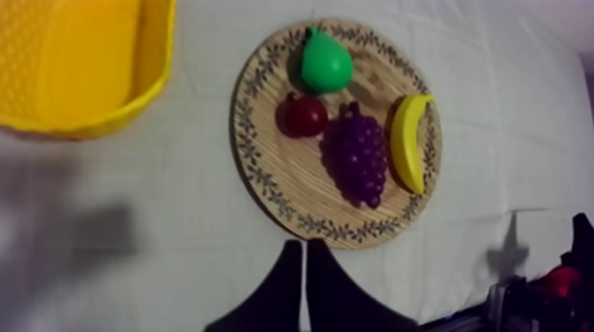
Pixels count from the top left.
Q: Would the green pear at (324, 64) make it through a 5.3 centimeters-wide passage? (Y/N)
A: N
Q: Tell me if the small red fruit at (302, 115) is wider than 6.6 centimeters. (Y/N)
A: N
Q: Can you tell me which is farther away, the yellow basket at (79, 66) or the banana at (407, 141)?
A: The banana
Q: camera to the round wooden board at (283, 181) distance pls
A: 41.2 centimeters
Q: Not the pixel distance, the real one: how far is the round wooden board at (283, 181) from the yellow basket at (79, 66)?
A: 28.8 centimeters
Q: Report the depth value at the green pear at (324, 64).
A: 39.4 centimeters
